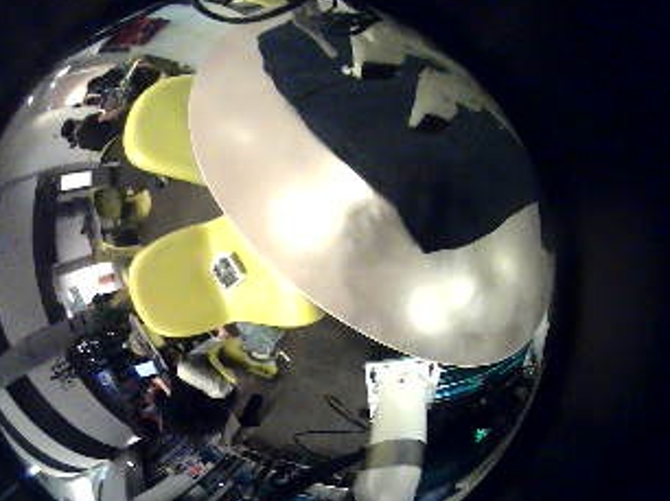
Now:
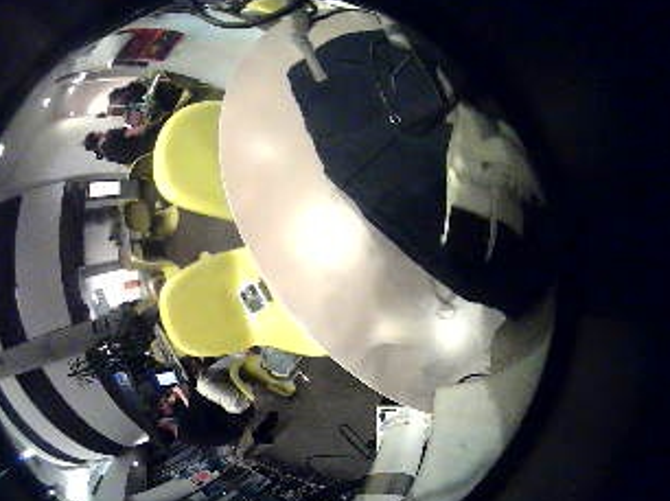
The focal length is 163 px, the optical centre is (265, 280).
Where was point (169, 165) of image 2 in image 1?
[140, 130]
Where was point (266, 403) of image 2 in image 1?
[248, 386]
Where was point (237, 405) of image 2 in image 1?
[219, 389]
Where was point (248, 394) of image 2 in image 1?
[229, 377]
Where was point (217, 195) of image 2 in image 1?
[185, 159]
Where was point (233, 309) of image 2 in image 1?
[206, 286]
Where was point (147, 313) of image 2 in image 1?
[123, 306]
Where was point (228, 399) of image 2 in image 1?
[210, 383]
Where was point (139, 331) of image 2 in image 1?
[116, 325]
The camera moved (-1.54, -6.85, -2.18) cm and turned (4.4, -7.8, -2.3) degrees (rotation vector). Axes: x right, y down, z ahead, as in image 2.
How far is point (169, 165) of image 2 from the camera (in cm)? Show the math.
Match in image 1: (140, 130)
Lens distortion: too large to triangulate
Estimated depth ≈ 35.3 cm
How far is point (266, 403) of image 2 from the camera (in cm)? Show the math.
Match in image 1: (248, 386)
Lens distortion: too large to triangulate
Estimated depth ≈ 100.9 cm
